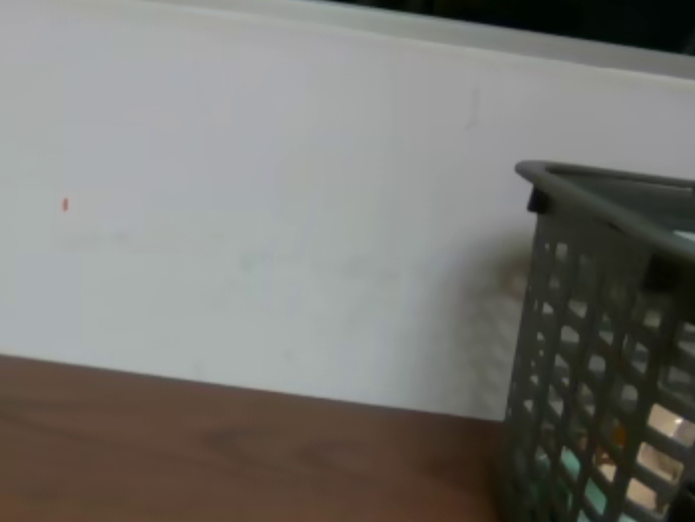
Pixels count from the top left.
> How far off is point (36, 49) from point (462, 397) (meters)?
0.533 metres
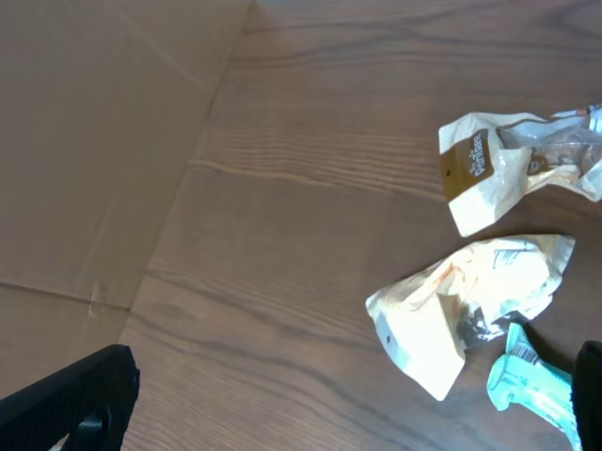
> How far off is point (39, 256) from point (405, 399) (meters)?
0.486 metres
